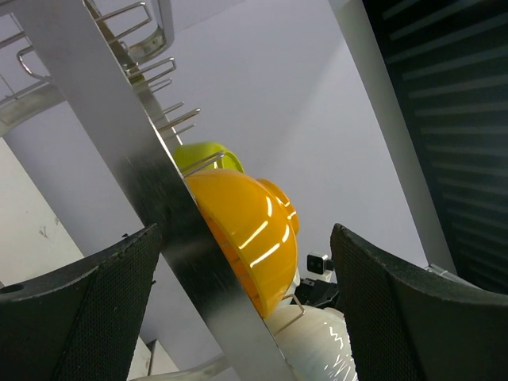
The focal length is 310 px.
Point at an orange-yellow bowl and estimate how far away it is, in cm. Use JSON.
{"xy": [246, 234], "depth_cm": 18.2}
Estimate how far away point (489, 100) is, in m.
1.924
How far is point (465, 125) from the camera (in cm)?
219.6
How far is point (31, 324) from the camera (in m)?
0.064
